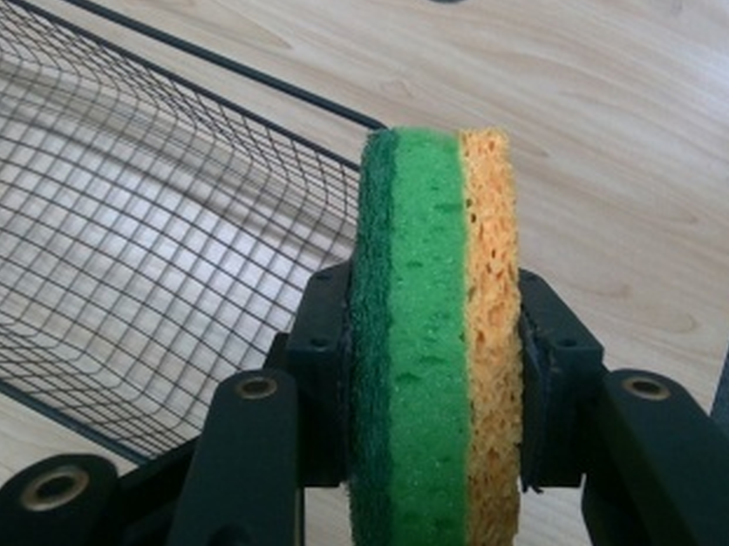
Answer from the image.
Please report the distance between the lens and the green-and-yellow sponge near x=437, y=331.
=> 7.6 cm.
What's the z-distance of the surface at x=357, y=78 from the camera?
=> 31.9 cm.
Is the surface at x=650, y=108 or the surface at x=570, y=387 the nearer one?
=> The surface at x=570, y=387.
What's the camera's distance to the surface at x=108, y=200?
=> 29.2 cm.
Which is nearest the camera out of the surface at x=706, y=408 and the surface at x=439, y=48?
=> The surface at x=706, y=408.
